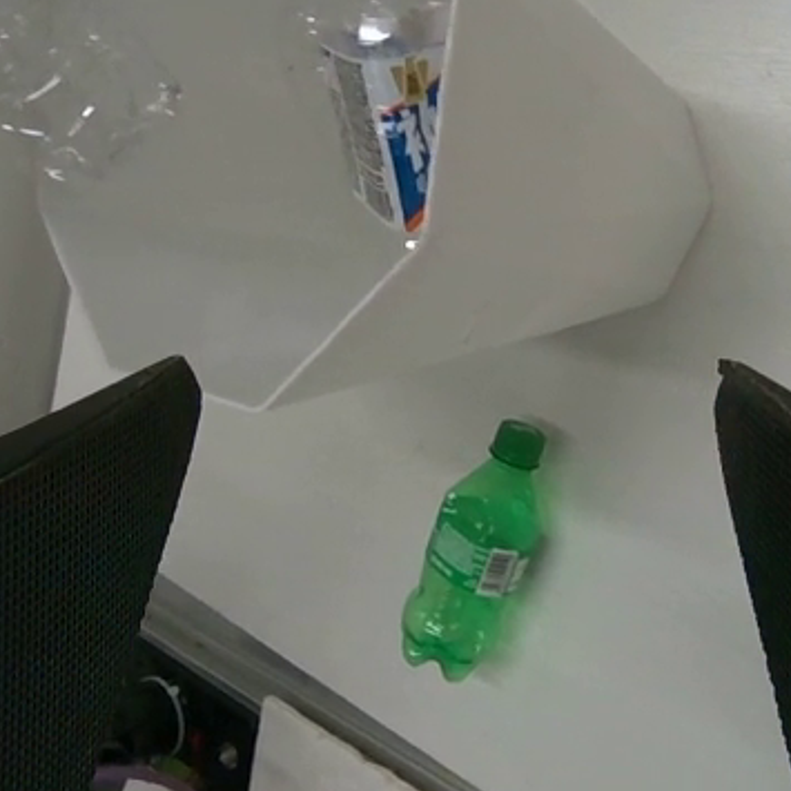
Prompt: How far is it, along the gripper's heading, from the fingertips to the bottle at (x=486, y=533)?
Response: The bottle at (x=486, y=533) lies ahead of the gripper tips, along the gripper axis, by 12.6 cm.

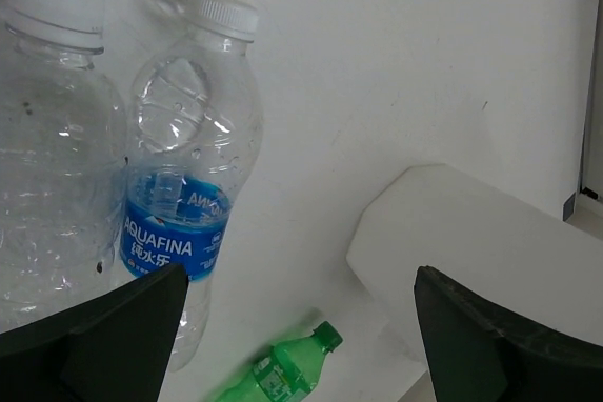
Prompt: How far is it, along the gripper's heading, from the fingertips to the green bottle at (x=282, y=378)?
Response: The green bottle at (x=282, y=378) lies ahead of the gripper tips, along the gripper axis, by 6.5 cm.

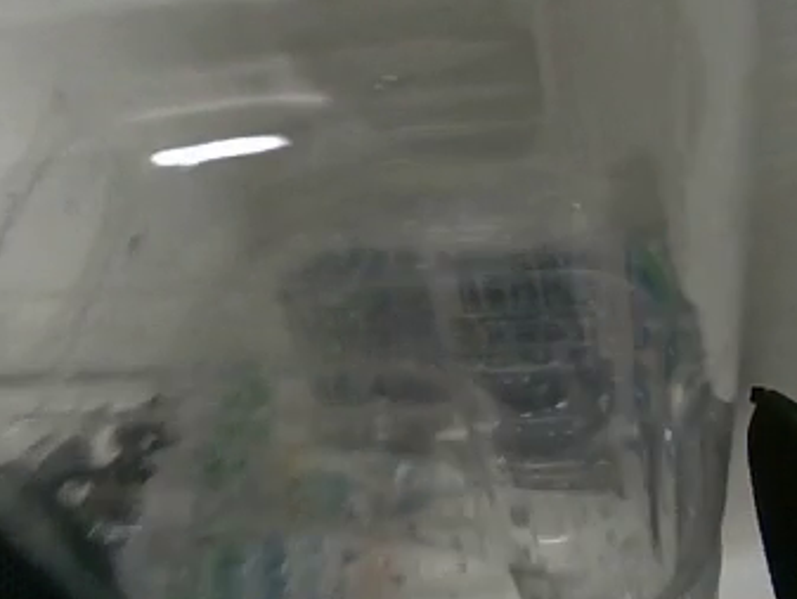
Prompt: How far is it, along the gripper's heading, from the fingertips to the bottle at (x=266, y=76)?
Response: The bottle at (x=266, y=76) lies ahead of the gripper tips, along the gripper axis, by 0.6 cm.

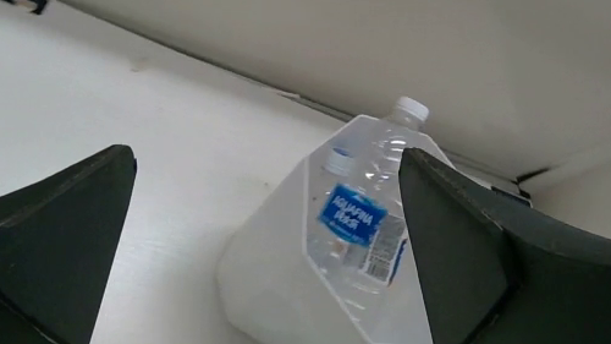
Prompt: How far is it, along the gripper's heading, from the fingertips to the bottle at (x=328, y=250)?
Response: The bottle at (x=328, y=250) lies ahead of the gripper tips, along the gripper axis, by 10.6 cm.

